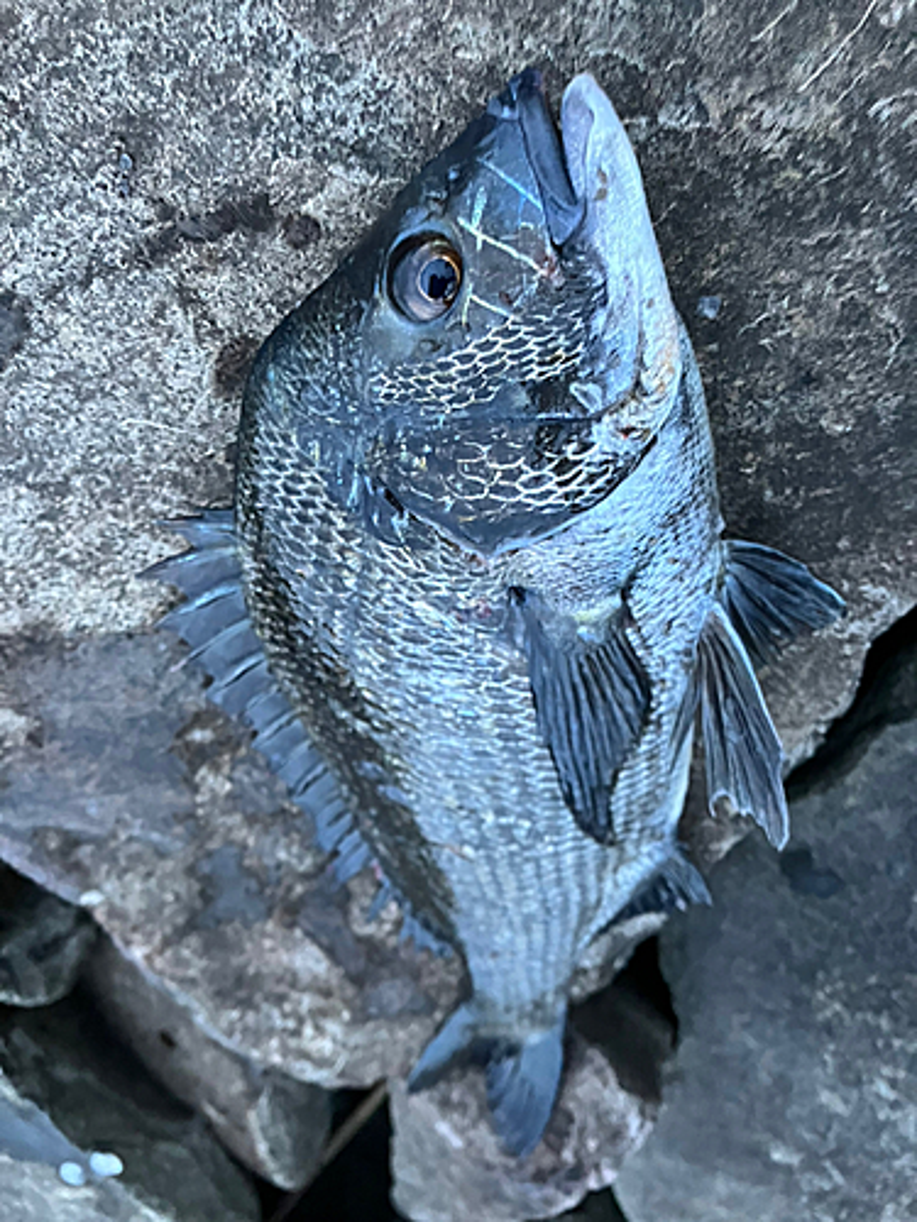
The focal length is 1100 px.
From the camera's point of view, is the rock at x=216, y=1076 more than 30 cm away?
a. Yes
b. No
a.
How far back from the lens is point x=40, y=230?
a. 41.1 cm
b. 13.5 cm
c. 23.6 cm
c.
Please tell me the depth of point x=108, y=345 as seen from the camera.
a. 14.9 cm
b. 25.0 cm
b.
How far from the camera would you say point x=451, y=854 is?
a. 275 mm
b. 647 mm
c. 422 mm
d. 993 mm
a.
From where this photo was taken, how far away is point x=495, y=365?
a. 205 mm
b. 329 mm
a.
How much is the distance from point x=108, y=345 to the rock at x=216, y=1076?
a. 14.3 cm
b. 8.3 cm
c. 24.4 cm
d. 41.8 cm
c.
